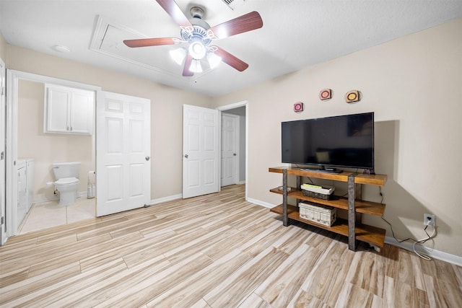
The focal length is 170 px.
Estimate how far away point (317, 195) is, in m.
2.158
